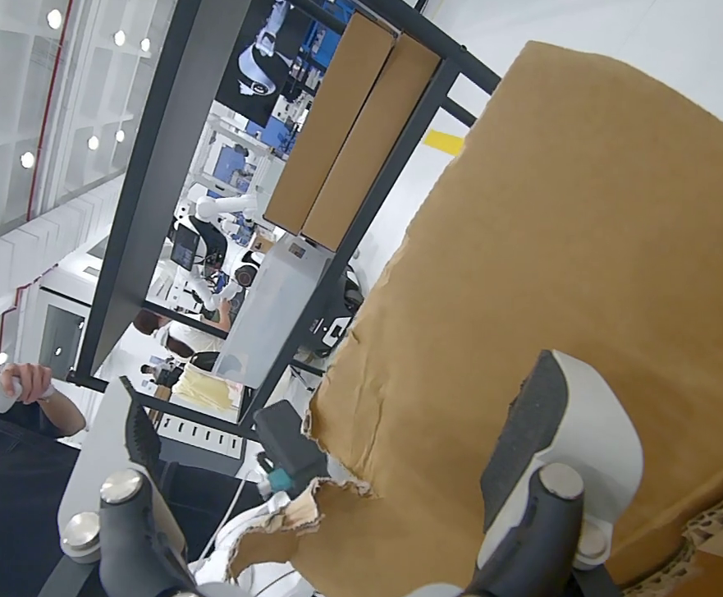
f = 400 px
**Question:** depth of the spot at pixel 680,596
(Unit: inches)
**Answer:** approximately 5.5 inches

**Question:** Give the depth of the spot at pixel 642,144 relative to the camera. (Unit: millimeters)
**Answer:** approximately 125 millimeters

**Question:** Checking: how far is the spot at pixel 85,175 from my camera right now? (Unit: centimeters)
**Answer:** approximately 477.7 centimeters

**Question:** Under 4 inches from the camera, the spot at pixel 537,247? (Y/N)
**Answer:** N

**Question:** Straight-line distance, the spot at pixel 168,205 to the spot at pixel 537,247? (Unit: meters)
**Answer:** approximately 0.792 meters

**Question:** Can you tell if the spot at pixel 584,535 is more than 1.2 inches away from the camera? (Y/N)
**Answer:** Y

